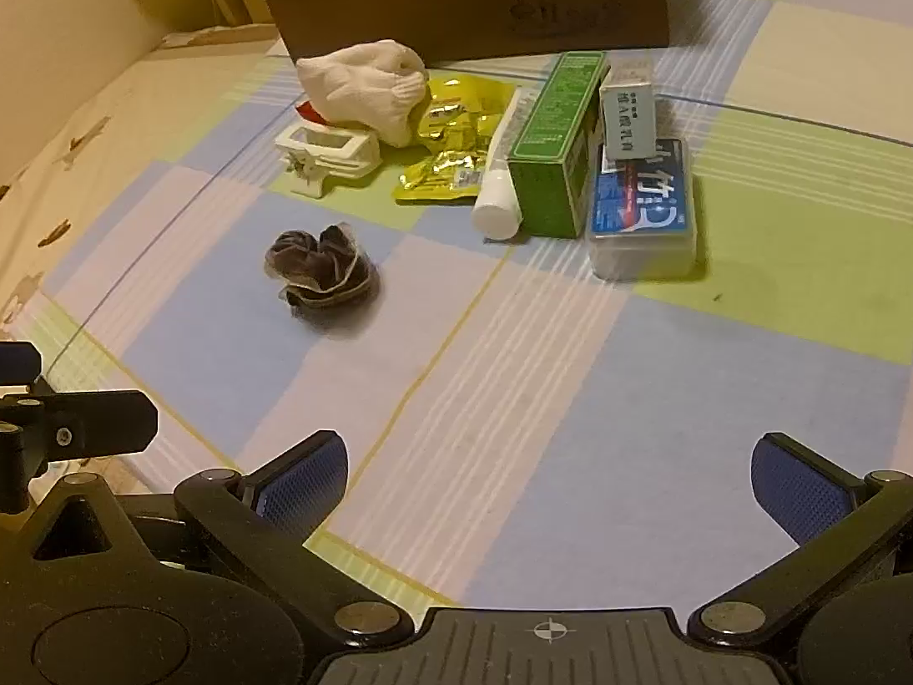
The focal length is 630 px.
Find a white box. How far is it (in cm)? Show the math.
Location: (627, 88)
Endpoints: (601, 110), (655, 107)
Span in pixels = sqrt((655 - 601)**2 + (110 - 107)**2) = 54 px
Physical span ~ 2.7 cm
Depth = focal length * physical span / span in pixels = 630 * 2.7 / 54 = 31.5 cm
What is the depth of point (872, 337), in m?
0.275
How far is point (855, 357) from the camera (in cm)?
27.0
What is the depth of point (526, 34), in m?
0.463
